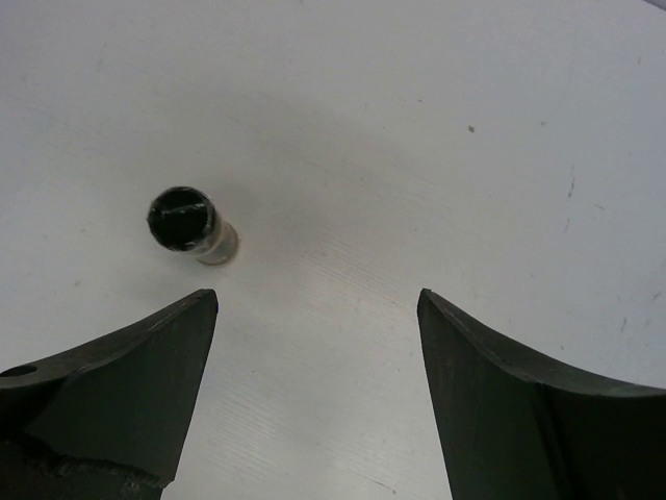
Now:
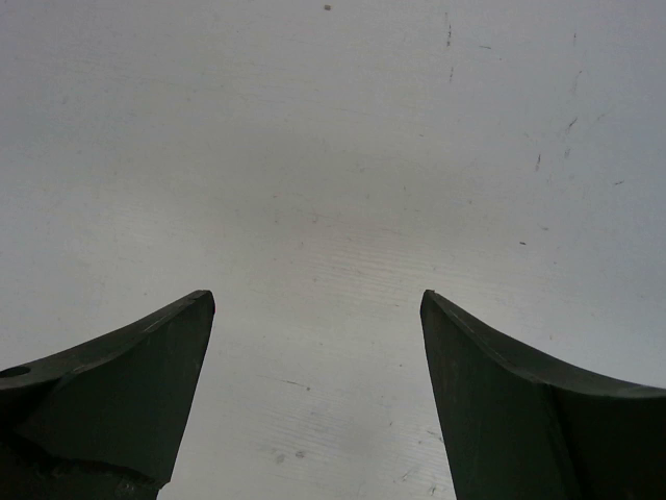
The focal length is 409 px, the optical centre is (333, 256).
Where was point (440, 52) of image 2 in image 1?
[562, 202]
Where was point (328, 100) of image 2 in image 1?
[457, 221]
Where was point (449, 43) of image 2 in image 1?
[570, 195]
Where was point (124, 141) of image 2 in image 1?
[255, 210]
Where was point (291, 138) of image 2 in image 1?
[419, 249]
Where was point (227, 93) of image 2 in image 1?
[365, 188]
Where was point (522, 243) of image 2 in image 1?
hidden
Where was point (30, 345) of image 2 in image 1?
hidden
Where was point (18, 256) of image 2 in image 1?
[125, 304]
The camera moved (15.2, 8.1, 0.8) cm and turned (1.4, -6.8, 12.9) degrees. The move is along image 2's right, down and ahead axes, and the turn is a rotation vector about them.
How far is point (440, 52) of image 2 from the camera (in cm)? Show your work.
In image 1: (562, 202)
Lens distortion: small
With the camera's turn undone = (562, 202) rotated by (-1.4, 6.8, -12.9) degrees = (610, 149)
Parallax in x = 610 − 440 = 170 px
Pixels from centre = 610 − 333 = 277 px
Depth = (focal length × move right − pixels from centre × move ahead) / parallax = (409 × 15.2 − 277 × 0.8) / 170 = (6216.8 − 221.6) / 170 = 5995.2 / 170 = 35.3 cm
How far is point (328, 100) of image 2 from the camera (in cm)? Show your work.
In image 1: (457, 221)
Lens distortion: small
With the camera's turn undone = (457, 221) rotated by (-1.4, 6.8, -12.9) degrees = (501, 196)
Parallax in x = 501 − 328 = 173 px
Pixels from centre = 501 − 333 = 168 px
Depth = (focal length × move right − pixels from centre × move ahead) / parallax = (409 × 15.2 − 168 × 0.8) / 173 = (6216.8 − 134.4) / 173 = 6082.4 / 173 = 35.2 cm
